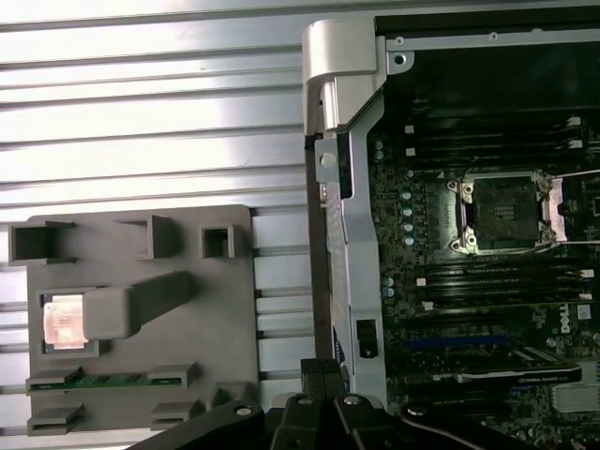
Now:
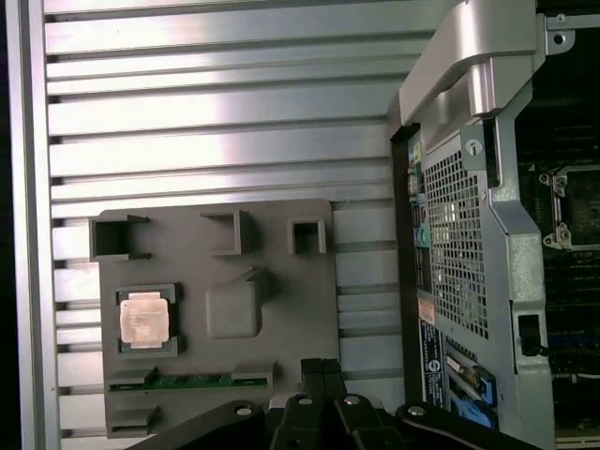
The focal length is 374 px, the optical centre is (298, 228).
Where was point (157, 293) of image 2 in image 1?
[80, 296]
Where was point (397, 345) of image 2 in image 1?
[311, 346]
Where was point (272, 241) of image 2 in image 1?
[193, 245]
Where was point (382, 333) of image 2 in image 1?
[299, 334]
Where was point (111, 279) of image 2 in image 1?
[37, 283]
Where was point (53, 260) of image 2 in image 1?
out of view
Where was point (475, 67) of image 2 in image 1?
[327, 85]
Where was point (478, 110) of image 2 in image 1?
[329, 125]
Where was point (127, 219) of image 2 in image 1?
[45, 225]
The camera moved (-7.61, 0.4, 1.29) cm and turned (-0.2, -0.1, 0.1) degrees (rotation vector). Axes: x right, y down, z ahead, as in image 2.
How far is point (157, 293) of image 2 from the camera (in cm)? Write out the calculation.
In image 1: (80, 296)
Lens distortion: small
Corrected for the turn = (80, 296) rotated by (0.2, 0.1, -0.1) degrees = (81, 295)
Parallax in x = 81 - 157 = -76 px
Pixels from centre = 81 - 298 = -217 px
Depth = (focal length * move right - pixels from centre * move ahead) / parallax = (374 * (-7.61) - (-217) * 1.29) / (-76) = (-2846.14 - (-279.93)) / (-76) = -2566.21 / (-76) = 33.8 cm
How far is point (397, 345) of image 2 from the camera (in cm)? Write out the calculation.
In image 1: (311, 346)
Lens distortion: small
Corrected for the turn = (311, 346) rotated by (0.2, 0.1, -0.1) degrees = (312, 345)
Parallax in x = 312 - 397 = -85 px
Pixels from centre = 312 - 298 = 14 px
Depth = (focal length * move right - pixels from centre * move ahead) / parallax = (374 * (-7.61) - 14 * 1.29) / (-85) = (-2846.14 - 18.06) / (-85) = -2864.2 / (-85) = 33.7 cm
